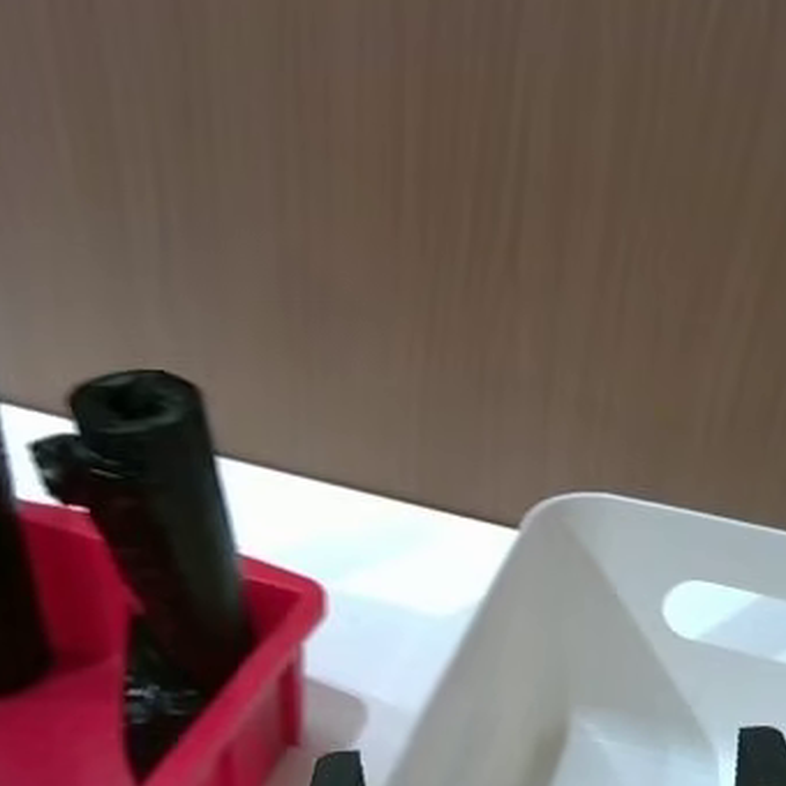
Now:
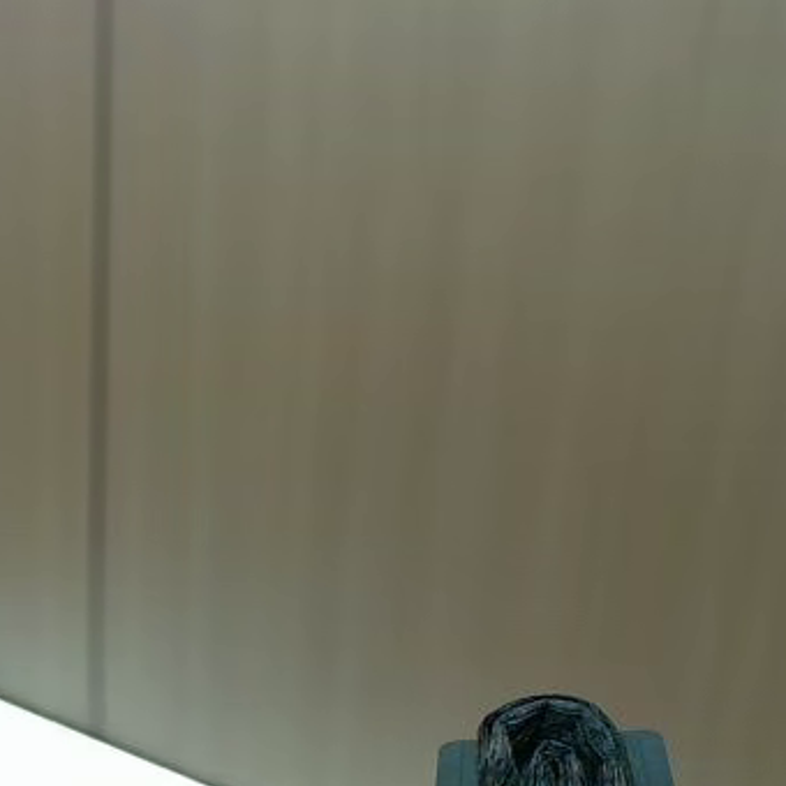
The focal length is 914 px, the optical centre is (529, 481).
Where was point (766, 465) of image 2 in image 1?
out of view
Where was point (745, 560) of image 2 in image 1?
[580, 27]
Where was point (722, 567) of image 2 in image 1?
[554, 41]
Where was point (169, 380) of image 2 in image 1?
out of view
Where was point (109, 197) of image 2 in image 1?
out of view
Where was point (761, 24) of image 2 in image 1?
out of view
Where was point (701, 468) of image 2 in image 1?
out of view
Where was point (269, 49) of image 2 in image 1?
out of view
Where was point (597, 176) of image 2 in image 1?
out of view
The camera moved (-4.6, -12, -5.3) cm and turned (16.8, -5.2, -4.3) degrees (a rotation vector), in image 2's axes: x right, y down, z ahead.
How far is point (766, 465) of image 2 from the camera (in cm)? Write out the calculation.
Same point in image 1: out of view, so can't triangulate
Depth by eye ≈ 49.4 cm
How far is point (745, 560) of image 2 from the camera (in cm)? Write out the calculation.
Same point in image 1: (580, 27)
Lens distortion: small
Without the rotation = (580, 27) rotated by (-16.8, 5.2, 4.3) degrees = (677, 331)
Shift in y = 331 − 560 = -229 px
Pixels from centre = 331 − 481 = -150 px
Depth = (focal length × move down − pixels from centre × move ahead) / shift = (914 × (-12) − (-150) × (-5.3)) / (-229) = (-10968 − 795) / (-229) = -11763 / (-229) = 51.4 cm
